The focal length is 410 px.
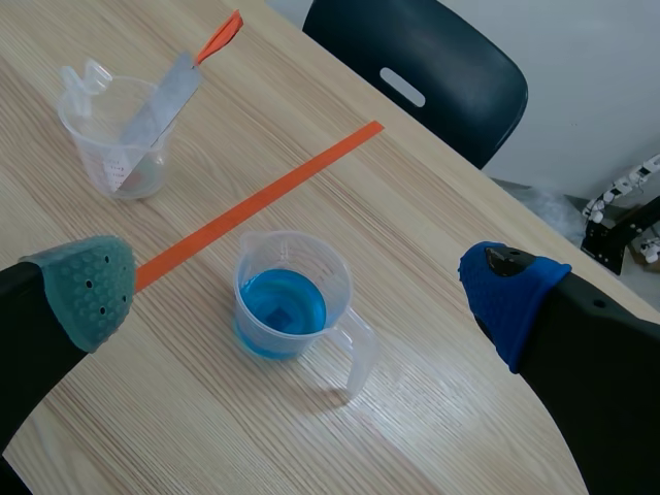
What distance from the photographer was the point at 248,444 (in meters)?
0.321

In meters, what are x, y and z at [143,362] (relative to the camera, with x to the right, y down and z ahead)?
(-0.159, 0.097, 0.330)

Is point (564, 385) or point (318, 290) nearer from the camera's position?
point (564, 385)

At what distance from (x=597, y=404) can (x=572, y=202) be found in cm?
202.4

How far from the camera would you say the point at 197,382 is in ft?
1.099

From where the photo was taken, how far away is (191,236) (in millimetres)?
404

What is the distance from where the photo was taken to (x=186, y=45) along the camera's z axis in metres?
0.556

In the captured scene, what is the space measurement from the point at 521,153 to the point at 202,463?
1.588m

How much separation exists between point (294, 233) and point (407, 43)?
0.562 meters

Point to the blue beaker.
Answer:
[281, 300]

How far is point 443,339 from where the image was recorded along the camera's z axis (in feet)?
1.409

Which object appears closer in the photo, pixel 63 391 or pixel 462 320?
pixel 63 391

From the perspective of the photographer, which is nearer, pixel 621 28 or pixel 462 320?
pixel 462 320

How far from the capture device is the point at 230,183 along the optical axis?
454 mm

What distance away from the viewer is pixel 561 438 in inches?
16.07

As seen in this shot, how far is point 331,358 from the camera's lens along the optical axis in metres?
0.381

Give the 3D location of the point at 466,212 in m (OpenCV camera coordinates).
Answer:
(0.176, -0.044, 0.547)

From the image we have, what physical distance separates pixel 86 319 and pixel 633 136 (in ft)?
6.144
